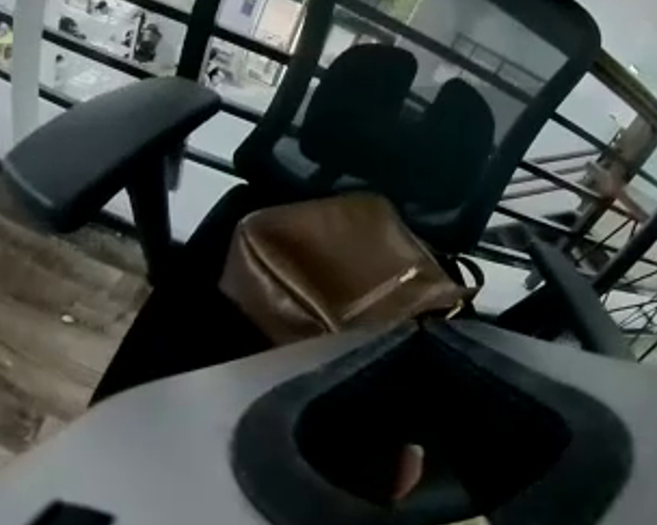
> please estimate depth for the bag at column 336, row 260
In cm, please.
I'd estimate 42.1 cm.
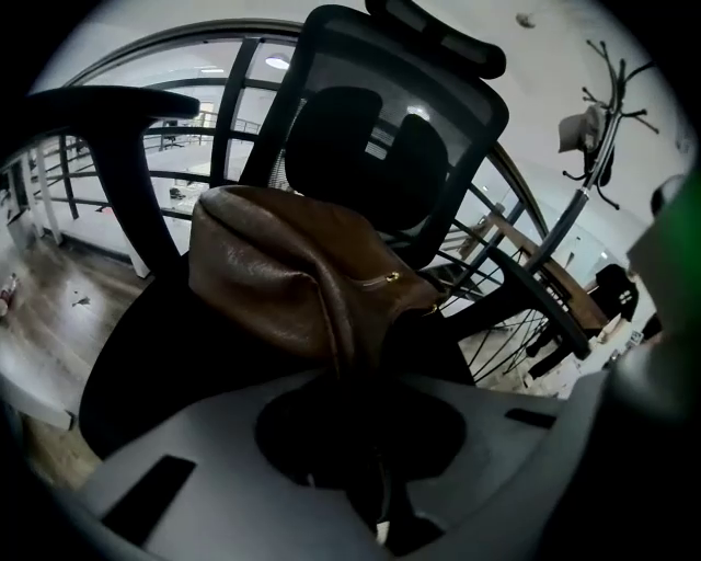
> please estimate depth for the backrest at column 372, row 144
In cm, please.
I'd estimate 25.6 cm.
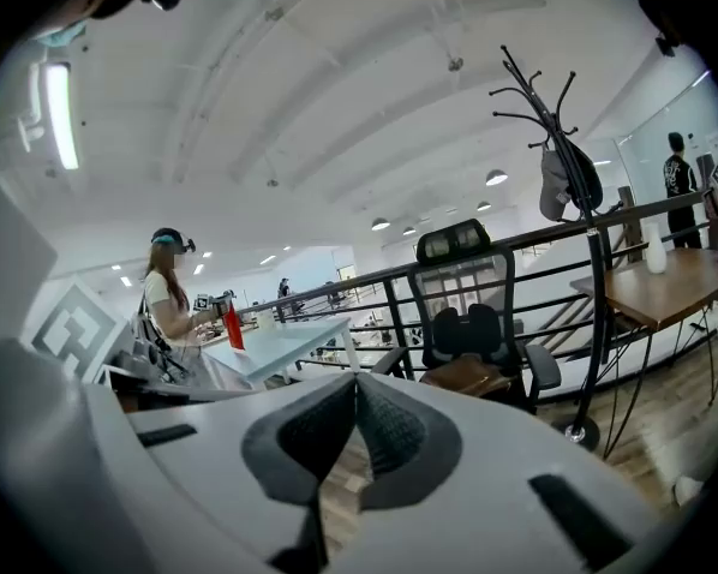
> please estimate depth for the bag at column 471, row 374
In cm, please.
I'd estimate 65.2 cm.
